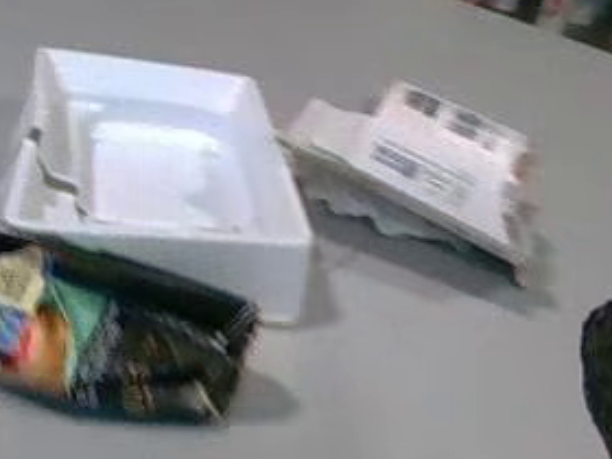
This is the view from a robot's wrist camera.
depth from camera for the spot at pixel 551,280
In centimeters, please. 37.5 centimeters.
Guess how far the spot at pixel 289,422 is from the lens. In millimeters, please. 262 millimeters.
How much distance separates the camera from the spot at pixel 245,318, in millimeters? 239 millimeters.
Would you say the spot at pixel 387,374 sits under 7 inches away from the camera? No.
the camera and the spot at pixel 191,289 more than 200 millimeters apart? Yes.
